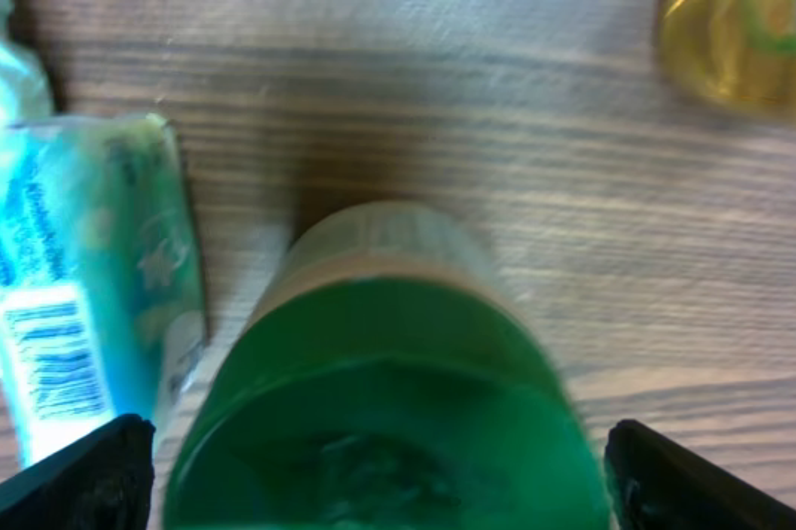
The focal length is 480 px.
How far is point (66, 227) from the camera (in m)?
0.087
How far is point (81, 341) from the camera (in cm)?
9.3
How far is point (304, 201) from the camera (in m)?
0.137
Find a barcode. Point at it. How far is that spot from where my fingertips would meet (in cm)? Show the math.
Where the fingertips would meet: pixel (390, 443), depth ≈ 9.5 cm
Barcode: pixel (49, 337), depth ≈ 9.1 cm
Forward = object depth - fingertip depth = 9.1 - 9.5 = -0.4 cm
Right of the fingertips ≈ -6.5 cm
Down from the fingertips ≈ -2.1 cm
Straight-line distance = sqrt(forward^2 + right^2 + down^2) = sqrt((-0.4)^2 + (-6.5)^2 + (-2.1)^2) = 6.8 cm
